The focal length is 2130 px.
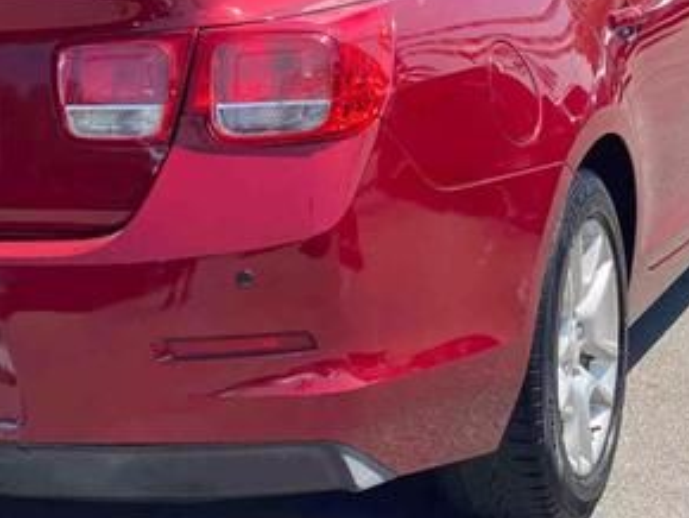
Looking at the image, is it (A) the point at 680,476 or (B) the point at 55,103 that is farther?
(A) the point at 680,476

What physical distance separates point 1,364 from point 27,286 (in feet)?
0.51

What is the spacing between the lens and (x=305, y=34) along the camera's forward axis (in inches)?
143

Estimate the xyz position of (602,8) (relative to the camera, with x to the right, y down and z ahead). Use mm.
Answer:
(549, -535, 4561)

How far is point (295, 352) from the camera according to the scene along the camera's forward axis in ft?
11.9

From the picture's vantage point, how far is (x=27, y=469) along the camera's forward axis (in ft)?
12.0

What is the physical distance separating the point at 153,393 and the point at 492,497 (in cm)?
99

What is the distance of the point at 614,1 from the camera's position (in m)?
4.64

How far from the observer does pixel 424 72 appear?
3.81 meters

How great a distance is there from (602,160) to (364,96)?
1.09 m

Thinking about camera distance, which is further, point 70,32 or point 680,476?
point 680,476

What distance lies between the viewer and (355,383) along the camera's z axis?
367 centimetres

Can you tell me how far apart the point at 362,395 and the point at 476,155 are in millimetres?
529

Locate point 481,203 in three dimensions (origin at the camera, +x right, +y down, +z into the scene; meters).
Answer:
(0.25, -0.10, 3.93)

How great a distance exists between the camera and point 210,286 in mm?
3556

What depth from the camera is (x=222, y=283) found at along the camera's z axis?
3.56m

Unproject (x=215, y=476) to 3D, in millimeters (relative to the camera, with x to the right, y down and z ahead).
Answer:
(-223, 373, 3672)

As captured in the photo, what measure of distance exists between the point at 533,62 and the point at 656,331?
191 cm

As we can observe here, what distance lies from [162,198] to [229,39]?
0.29 metres

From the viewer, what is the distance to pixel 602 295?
15.0 feet

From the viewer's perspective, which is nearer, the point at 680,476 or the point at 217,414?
the point at 217,414
